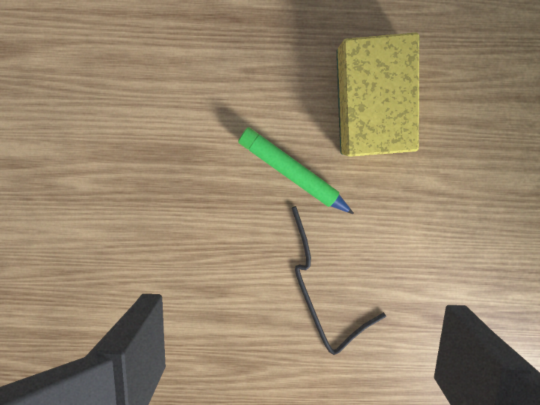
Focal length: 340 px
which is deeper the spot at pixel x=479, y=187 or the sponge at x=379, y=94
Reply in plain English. The spot at pixel x=479, y=187 is farther.
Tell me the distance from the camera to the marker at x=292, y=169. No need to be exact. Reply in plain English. That's 30 centimeters.
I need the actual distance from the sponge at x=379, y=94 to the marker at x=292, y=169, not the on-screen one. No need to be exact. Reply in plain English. About 9 centimeters, straight-line.
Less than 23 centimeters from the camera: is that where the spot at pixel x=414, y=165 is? no
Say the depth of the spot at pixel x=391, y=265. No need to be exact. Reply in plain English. Roughly 33 centimeters from the viewpoint.
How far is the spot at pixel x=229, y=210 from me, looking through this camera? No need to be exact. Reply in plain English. 32 centimeters from the camera.
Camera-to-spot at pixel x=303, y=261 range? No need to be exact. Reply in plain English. It's about 33 centimeters away.
